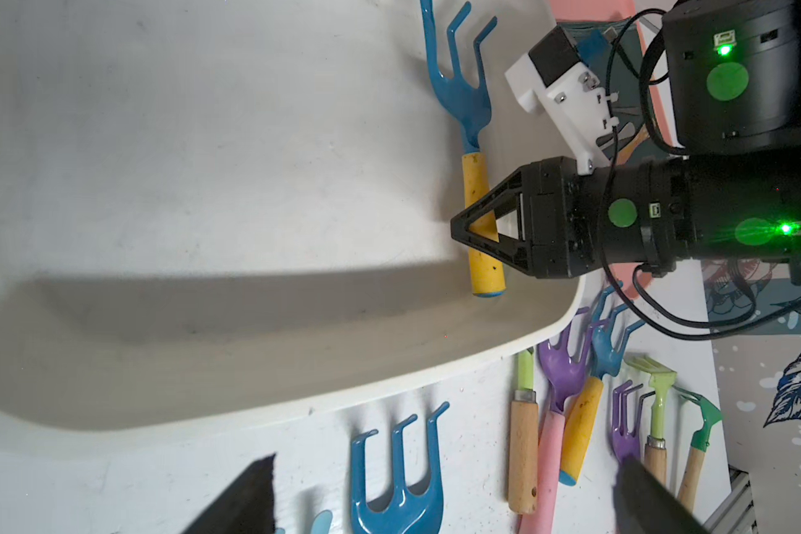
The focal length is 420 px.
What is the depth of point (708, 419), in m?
0.545
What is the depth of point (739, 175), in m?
0.199
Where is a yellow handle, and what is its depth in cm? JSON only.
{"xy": [582, 415], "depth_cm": 40.4}
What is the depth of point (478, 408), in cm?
34.2
